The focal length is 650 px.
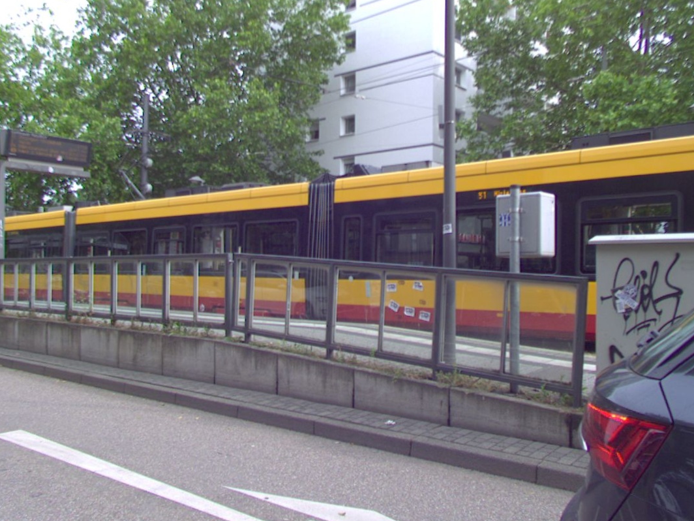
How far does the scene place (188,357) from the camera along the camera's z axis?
7488mm

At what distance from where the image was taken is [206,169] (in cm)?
3605

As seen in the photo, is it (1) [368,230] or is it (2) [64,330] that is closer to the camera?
(2) [64,330]

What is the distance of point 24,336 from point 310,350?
19.5 ft

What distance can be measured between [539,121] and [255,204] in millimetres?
22271

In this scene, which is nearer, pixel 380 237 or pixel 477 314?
pixel 477 314

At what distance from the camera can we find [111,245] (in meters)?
19.4

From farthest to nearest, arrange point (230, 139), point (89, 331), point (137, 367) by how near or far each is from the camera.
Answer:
point (230, 139)
point (89, 331)
point (137, 367)

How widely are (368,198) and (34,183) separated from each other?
31134 millimetres

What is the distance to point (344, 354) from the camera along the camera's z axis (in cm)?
622

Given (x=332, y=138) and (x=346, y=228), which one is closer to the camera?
(x=346, y=228)

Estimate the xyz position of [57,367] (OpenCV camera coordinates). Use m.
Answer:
(-3.93, 1.42, 8.70)

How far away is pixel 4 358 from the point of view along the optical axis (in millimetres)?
9740

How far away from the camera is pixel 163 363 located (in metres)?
7.77

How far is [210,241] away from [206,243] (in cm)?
41

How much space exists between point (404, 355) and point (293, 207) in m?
9.40

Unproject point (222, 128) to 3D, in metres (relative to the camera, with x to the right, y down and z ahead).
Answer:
(-6.85, -7.00, 35.47)

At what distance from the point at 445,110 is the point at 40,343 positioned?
7.20 m

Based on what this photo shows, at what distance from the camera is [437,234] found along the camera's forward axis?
12313 millimetres

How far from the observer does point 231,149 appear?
3536cm

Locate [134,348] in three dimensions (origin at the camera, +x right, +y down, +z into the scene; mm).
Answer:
(-2711, 1087, 8187)

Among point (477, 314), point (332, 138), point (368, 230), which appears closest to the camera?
point (477, 314)

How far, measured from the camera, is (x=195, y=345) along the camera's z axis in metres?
7.37
